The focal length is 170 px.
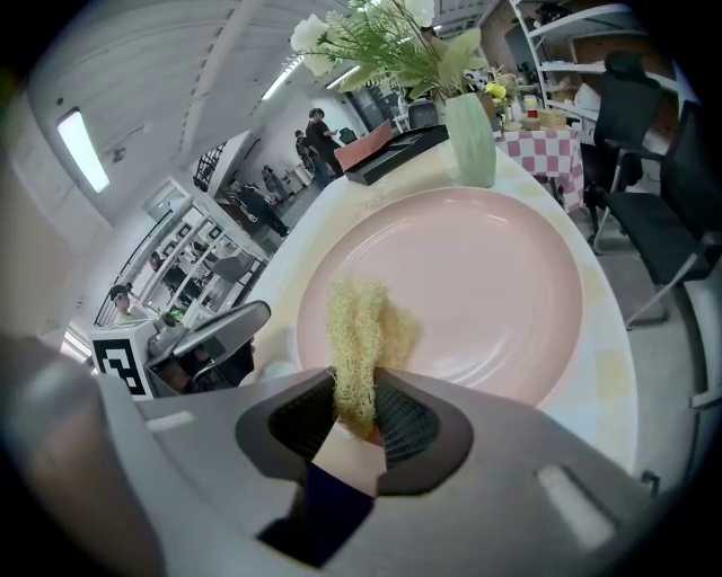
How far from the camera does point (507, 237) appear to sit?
0.408 ft

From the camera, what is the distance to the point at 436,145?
37.2 centimetres

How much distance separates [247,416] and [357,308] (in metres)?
0.081

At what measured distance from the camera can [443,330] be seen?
0.398 feet

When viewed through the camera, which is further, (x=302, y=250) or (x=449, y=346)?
(x=302, y=250)

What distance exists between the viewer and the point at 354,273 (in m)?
0.214

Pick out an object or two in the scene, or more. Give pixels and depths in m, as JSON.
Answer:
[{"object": "round pink plate", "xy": [485, 282], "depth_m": 0.122}]

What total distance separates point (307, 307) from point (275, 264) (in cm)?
29.0

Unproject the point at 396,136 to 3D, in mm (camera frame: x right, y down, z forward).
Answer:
(152, -549, 511)

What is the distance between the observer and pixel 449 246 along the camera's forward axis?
16.2cm

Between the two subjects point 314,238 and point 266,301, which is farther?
point 314,238

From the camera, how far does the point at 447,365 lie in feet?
0.343

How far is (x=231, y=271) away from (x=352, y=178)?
7.360 ft

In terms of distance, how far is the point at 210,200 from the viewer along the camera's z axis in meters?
2.419

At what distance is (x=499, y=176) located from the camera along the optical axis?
0.185 metres

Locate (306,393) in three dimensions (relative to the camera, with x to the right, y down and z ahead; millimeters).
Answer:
(-23, 52, 70)

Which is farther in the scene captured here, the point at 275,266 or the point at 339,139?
the point at 339,139

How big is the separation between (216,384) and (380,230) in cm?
27.6
